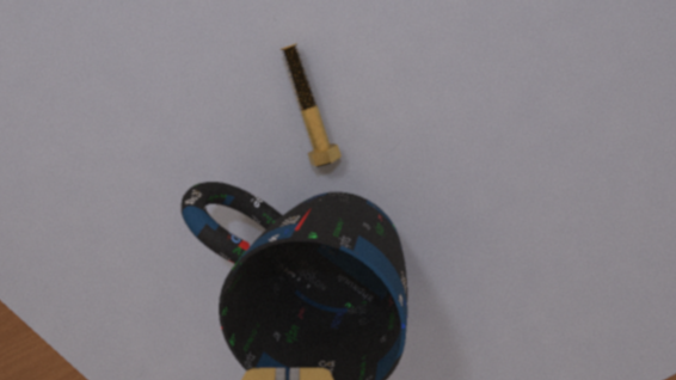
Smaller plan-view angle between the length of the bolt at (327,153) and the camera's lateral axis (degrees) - 72°
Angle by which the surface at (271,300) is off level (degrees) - 84°
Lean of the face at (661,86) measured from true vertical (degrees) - 90°
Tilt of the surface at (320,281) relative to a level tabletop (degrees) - 0°
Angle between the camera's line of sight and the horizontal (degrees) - 69°
